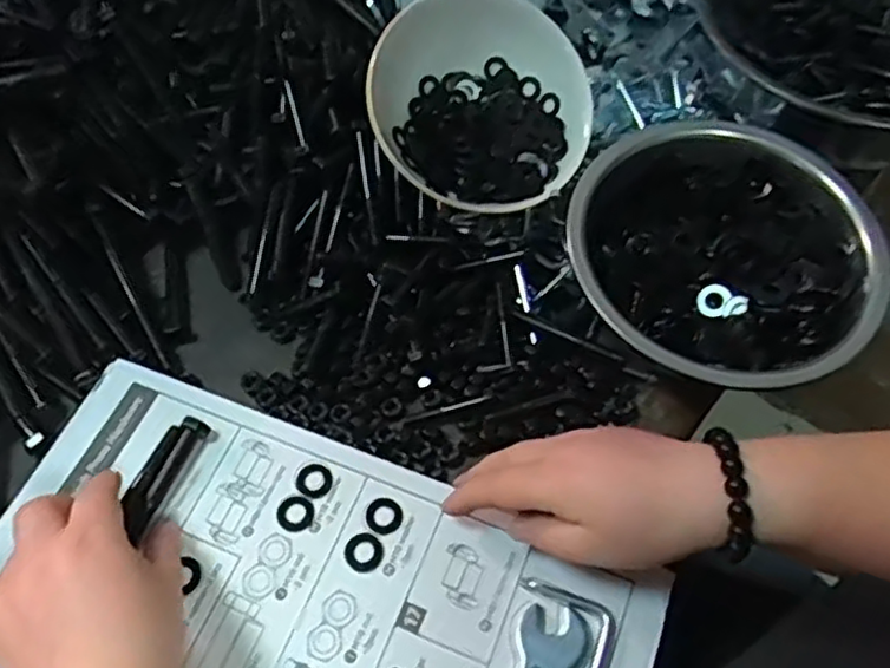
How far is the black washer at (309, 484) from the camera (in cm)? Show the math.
Edges: (295, 481), (332, 481)
Physical span ≈ 2.0 cm
Span in pixels = 332 − 295 = 37 px
Focal length ≈ 790 px
Distance from the camera = focal length × physical span / span in pixels = 790 × 2.0 / 37 = 42.7 cm
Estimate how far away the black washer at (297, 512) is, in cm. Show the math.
Edges: (276, 514), (314, 514)
Physical span ≈ 2.0 cm
Span in pixels = 314 − 276 = 38 px
Distance from the camera = focal length × physical span / span in pixels = 790 × 2.0 / 38 = 41.6 cm
